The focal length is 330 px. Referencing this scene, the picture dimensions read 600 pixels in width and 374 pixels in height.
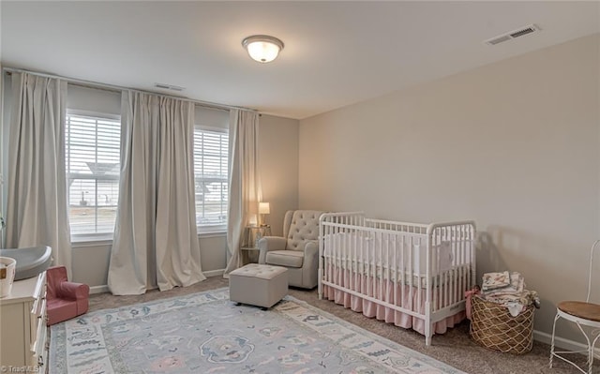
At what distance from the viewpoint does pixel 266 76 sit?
11.9ft

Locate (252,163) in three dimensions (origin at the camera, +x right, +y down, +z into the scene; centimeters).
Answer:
(-73, -36, 516)

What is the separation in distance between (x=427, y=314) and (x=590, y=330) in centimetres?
121

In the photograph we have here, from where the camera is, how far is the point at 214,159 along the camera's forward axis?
5.01 meters

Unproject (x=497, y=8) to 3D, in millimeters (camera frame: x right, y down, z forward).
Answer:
(1312, -1184, 2213)

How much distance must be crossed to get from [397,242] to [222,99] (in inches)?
120

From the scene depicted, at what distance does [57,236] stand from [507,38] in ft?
15.5

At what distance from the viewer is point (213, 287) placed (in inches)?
170

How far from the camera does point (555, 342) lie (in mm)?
2734

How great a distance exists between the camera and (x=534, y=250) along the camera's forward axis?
2889 millimetres

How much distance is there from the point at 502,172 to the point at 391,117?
4.87 ft

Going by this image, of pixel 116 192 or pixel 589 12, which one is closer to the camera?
pixel 589 12

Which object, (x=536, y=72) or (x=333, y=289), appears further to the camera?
(x=333, y=289)

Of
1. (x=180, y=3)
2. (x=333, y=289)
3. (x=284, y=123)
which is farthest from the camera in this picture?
(x=284, y=123)

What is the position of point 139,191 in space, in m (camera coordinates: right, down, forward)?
(-1.99, 0.06, 4.12)

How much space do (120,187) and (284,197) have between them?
247 centimetres

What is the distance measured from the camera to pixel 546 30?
252 cm

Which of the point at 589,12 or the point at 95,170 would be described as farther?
the point at 95,170

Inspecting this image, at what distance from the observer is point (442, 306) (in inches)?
115

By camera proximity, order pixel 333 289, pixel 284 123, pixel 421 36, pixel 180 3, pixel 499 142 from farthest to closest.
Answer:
1. pixel 284 123
2. pixel 333 289
3. pixel 499 142
4. pixel 421 36
5. pixel 180 3

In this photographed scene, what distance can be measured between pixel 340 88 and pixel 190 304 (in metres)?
3.02

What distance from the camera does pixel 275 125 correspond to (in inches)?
217

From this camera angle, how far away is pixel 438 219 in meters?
3.64
